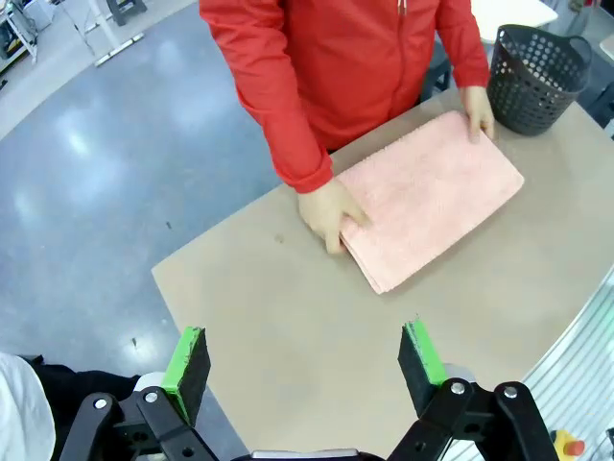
What is the depth value of the spot at (530, 274)? Reply in plain English.
Close to 0.591 metres.
Okay, how far behind the spot at (470, 348) does the spot at (48, 186) sit? Reply in plain English.
Approximately 1.389 metres.
The spot at (231, 141) or the spot at (374, 96): which one is nearer the camera? Reply in plain English.
The spot at (374, 96) is the nearer one.
Tell me the distance between the spot at (530, 274) and the spot at (569, 390). Reply in plain English.
I'd say 0.353 metres.
Is the spot at (569, 390) less than 1.3 metres away from where the picture was taken?
yes
What is the Euclidean distance between the spot at (48, 186) and the spot at (181, 204)? Reply in plain English.
It's about 1.168 metres.
Check whether the distance from the camera to the spot at (181, 204) exceeds 0.7 metres.
yes
How far is the spot at (231, 141) away from the spot at (470, 348)? Reply in plain English.
~1.680 metres
